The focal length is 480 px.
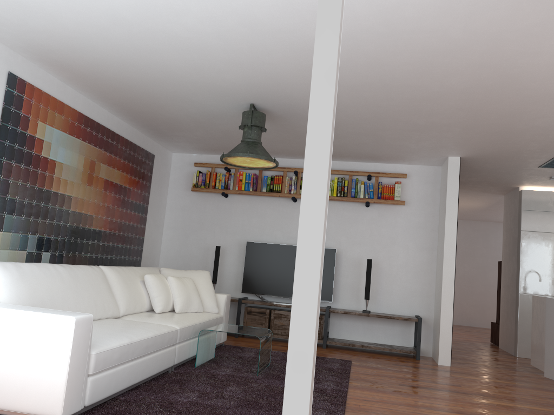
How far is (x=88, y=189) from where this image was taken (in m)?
5.08

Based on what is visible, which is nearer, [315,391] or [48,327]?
[48,327]

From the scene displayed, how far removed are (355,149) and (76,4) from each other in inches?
147

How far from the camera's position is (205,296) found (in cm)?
519

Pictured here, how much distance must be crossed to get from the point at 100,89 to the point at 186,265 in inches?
118

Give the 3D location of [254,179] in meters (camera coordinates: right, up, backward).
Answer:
(-0.32, 0.39, -6.69)

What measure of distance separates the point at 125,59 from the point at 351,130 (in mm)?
2466

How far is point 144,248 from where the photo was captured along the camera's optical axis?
21.2 ft

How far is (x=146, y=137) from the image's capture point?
20.7ft

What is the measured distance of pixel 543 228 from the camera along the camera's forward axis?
7030 mm

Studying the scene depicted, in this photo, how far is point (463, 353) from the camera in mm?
6783

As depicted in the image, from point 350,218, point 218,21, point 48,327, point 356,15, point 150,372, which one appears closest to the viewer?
point 48,327

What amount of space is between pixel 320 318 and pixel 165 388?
304 cm

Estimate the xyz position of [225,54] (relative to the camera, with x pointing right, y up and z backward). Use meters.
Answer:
(-0.39, 1.15, -3.61)

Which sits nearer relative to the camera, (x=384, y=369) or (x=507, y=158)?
(x=384, y=369)

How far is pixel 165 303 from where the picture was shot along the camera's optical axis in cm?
466

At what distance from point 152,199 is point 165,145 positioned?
0.78 metres

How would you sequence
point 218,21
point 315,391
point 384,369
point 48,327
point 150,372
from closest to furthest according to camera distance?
point 48,327 → point 218,21 → point 150,372 → point 315,391 → point 384,369

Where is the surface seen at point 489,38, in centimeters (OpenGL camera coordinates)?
(134, 107, -302)

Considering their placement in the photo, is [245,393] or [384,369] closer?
[245,393]

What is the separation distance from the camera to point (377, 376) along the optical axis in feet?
15.2

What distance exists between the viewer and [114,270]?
14.2 feet

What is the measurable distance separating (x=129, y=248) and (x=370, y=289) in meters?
3.19
